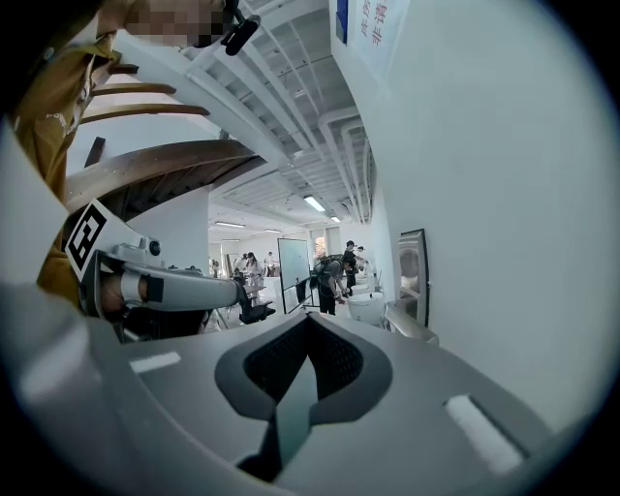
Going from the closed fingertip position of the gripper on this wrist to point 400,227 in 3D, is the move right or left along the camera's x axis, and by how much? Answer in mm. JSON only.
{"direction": "right", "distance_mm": 176}

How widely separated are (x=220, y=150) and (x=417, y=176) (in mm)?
1511

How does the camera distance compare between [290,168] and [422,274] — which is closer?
[422,274]

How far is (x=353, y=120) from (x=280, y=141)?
1.013 m

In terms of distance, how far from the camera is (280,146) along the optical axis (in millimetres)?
1645

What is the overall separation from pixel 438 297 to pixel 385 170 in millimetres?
256

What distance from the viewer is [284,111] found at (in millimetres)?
1011

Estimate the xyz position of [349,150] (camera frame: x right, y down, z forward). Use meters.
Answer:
(0.456, -1.097, 1.505)

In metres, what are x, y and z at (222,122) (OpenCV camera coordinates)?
(-0.816, -1.138, 1.002)

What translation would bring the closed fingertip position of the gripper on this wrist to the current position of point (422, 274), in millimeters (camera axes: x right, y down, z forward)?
(176, -8, 79)

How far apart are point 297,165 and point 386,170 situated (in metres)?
1.943

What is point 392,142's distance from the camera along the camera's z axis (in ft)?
0.696

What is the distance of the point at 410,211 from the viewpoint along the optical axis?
21.0 centimetres

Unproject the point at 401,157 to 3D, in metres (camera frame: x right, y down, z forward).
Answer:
(0.153, -0.146, 0.200)

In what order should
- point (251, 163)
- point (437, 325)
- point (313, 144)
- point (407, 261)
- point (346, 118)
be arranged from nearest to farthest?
1. point (437, 325)
2. point (407, 261)
3. point (346, 118)
4. point (313, 144)
5. point (251, 163)

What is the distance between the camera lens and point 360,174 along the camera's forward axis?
2.167 m

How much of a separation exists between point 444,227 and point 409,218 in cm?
7.9

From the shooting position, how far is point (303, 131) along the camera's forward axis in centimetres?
129.2

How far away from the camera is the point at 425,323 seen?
0.172 metres

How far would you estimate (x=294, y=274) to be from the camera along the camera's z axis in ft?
9.010

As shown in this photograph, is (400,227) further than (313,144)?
No

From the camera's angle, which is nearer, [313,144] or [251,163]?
[313,144]

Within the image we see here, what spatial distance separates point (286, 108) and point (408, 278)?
1525 mm

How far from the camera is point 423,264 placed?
18.4 cm

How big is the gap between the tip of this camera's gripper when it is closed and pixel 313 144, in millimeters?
1803

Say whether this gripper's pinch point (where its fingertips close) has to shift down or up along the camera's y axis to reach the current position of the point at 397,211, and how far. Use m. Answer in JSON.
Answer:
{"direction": "up", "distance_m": 0.116}

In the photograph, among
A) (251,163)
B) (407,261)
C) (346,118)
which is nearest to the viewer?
(407,261)
